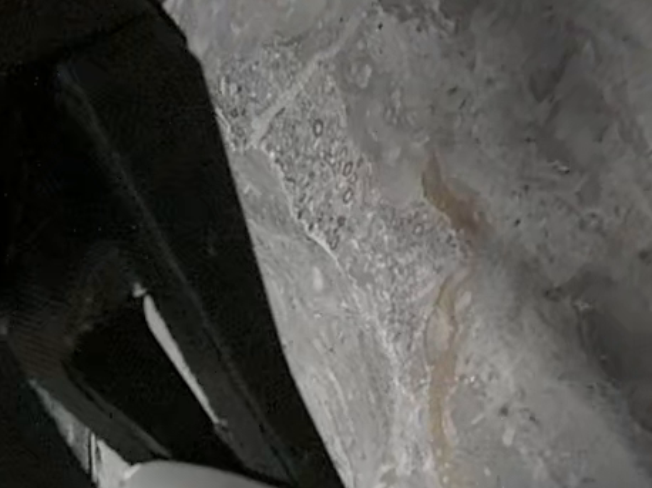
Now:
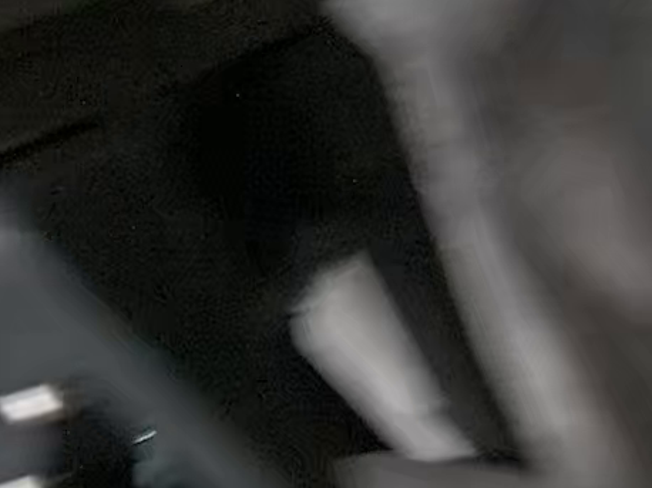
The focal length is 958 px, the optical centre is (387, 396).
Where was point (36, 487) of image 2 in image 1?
moved
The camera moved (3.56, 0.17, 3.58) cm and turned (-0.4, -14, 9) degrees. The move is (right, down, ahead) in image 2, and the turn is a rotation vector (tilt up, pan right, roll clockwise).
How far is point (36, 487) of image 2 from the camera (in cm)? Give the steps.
In image 1: it moved, so can't triangulate
Depth ≈ 12.4 cm
